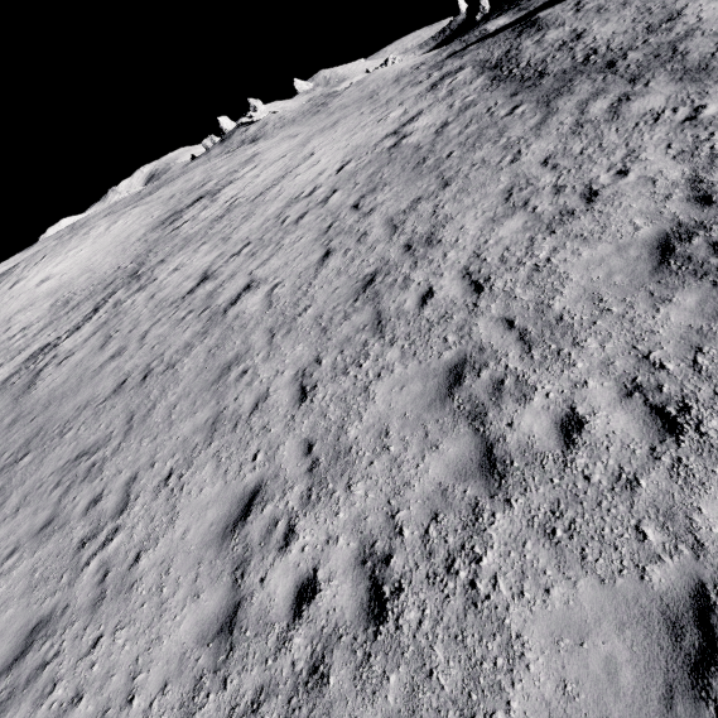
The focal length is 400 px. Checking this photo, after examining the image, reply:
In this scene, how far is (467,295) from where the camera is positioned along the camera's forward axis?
8.05m

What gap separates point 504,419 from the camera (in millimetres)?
5831

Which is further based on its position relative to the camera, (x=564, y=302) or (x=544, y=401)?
(x=564, y=302)

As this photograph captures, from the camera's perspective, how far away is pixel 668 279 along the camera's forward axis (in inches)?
247

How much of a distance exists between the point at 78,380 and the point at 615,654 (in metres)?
15.1

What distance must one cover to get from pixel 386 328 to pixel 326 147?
1681 centimetres

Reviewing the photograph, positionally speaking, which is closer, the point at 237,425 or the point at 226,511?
the point at 226,511

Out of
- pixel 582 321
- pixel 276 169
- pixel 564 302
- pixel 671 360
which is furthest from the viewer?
pixel 276 169

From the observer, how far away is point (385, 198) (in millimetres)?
13057

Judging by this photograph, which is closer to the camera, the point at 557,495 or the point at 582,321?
the point at 557,495

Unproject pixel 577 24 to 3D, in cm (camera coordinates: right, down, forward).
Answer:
(957, -1466, 1752)

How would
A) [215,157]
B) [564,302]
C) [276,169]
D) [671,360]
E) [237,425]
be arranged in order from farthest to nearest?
[215,157] → [276,169] → [237,425] → [564,302] → [671,360]

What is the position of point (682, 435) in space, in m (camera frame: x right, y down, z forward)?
(3.78, 0.90, 4.70)

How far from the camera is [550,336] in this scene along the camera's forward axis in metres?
6.50

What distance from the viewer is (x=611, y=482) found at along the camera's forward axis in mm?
4679

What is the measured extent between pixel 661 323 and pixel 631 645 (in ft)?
13.9

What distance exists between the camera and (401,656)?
14.4 feet

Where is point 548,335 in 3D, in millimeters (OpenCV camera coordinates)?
(3083, -396, 6538)

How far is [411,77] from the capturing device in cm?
2756

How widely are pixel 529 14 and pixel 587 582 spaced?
33.3 meters

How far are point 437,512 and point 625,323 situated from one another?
401cm

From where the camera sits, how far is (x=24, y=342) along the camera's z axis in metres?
18.5

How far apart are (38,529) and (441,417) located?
29.1ft
